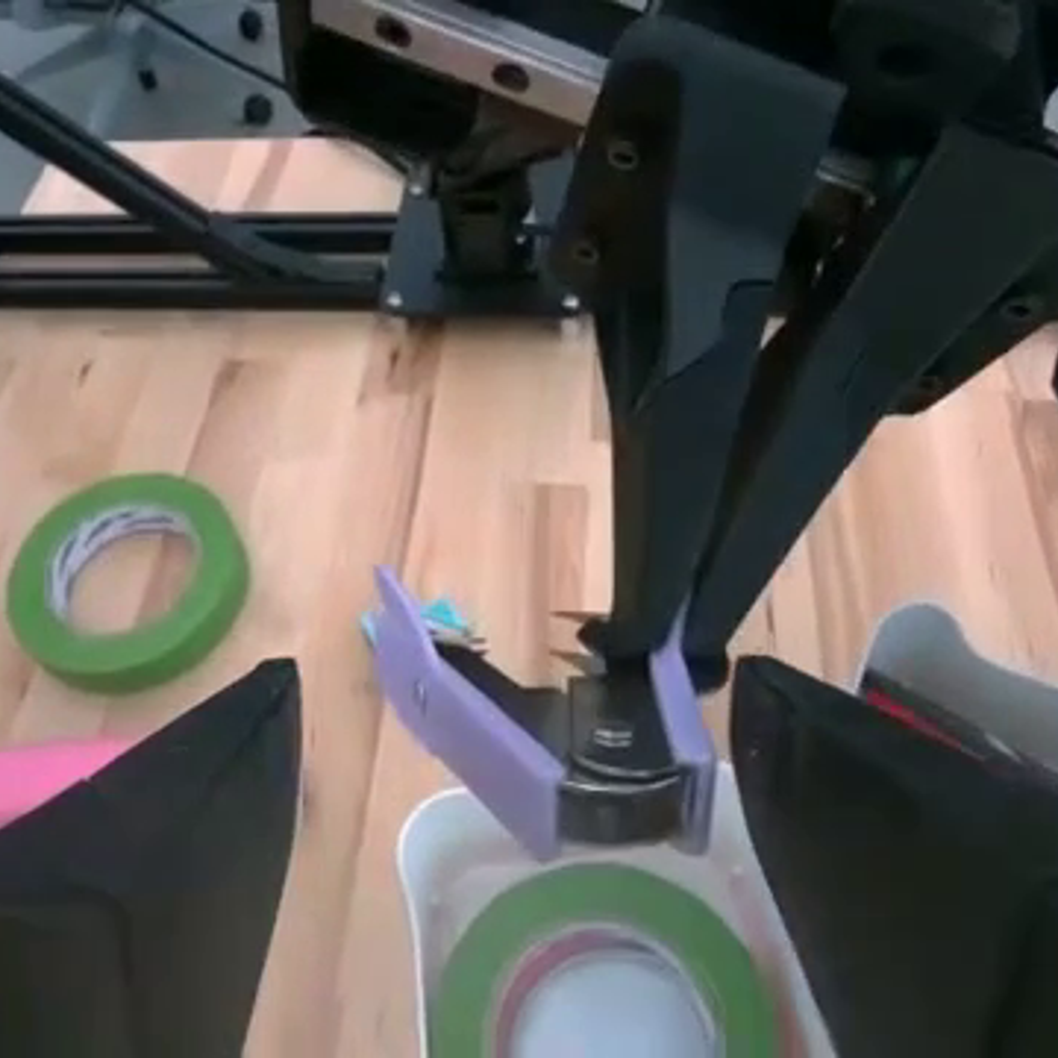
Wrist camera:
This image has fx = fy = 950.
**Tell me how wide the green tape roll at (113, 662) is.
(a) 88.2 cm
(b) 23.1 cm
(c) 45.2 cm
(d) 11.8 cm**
d

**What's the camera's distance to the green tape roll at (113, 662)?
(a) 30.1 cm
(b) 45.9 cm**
b

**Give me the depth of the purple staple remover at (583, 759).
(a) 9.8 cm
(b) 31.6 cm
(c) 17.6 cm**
a

